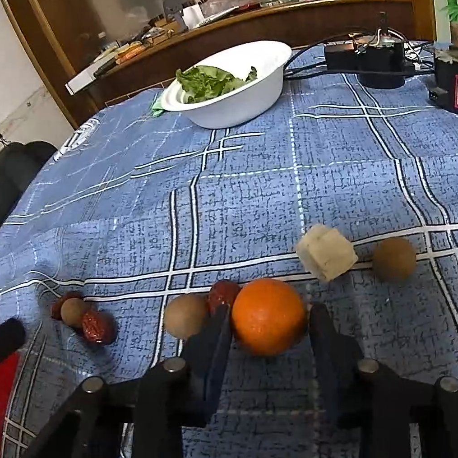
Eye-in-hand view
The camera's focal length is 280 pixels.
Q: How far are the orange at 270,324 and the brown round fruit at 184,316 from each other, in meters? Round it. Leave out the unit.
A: 0.05
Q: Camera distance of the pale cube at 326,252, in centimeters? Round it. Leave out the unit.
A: 12
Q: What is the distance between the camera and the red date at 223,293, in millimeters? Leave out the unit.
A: 132
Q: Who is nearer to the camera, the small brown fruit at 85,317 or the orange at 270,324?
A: orange
